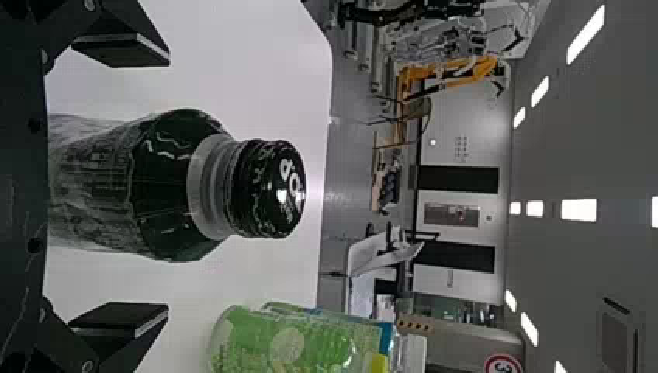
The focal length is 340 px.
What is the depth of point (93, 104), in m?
0.184
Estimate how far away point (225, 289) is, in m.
0.315
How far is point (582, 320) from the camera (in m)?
4.065
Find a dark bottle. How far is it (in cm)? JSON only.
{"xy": [163, 187], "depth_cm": 11.5}
